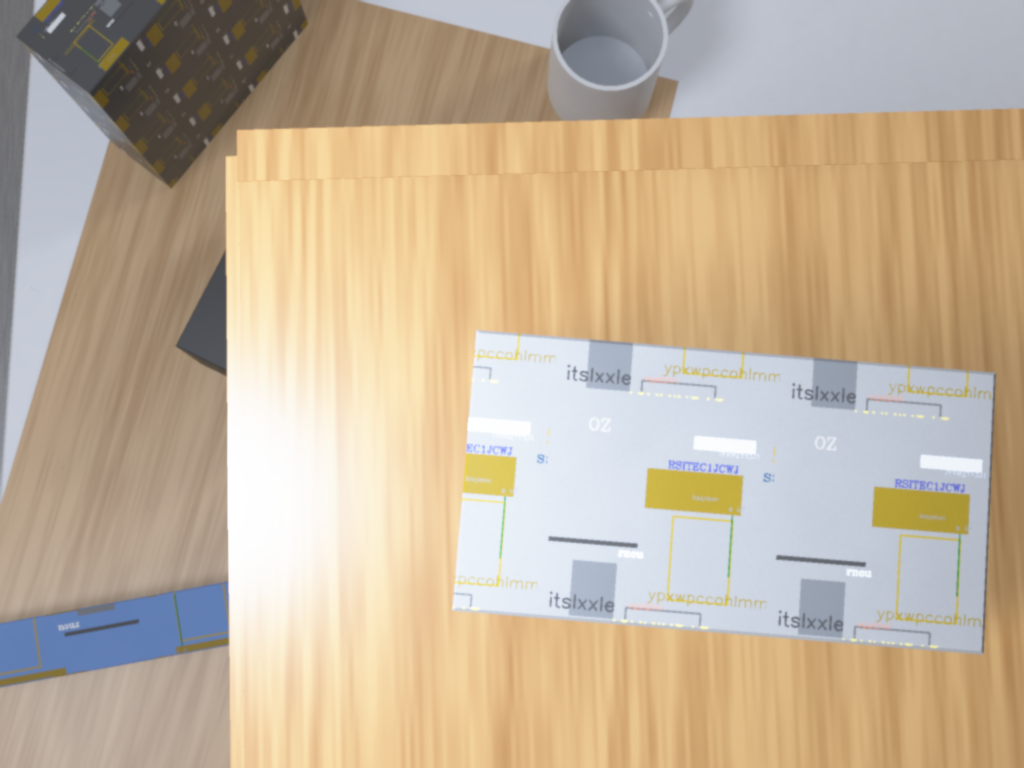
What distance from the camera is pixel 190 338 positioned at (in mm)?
1004

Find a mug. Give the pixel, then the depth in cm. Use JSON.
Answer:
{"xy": [609, 56], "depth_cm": 111.6}

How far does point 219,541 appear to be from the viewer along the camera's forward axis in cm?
107.6

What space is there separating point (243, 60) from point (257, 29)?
0.027 m

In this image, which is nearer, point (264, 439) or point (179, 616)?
point (264, 439)

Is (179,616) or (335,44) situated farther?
(335,44)

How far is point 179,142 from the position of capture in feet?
3.472

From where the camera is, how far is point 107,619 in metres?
1.028

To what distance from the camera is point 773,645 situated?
45.2cm

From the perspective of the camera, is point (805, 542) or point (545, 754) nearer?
point (805, 542)

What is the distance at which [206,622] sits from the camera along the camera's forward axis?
3.373 feet

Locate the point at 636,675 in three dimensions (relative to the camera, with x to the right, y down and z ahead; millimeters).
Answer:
(36, 85, 450)

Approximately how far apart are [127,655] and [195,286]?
10.33 inches

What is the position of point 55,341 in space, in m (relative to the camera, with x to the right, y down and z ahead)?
(-0.324, -0.030, 1.092)

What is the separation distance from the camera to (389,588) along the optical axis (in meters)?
0.453

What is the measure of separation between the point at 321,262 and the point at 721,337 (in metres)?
0.123

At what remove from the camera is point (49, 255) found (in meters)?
1.101

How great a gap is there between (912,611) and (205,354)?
0.697 meters
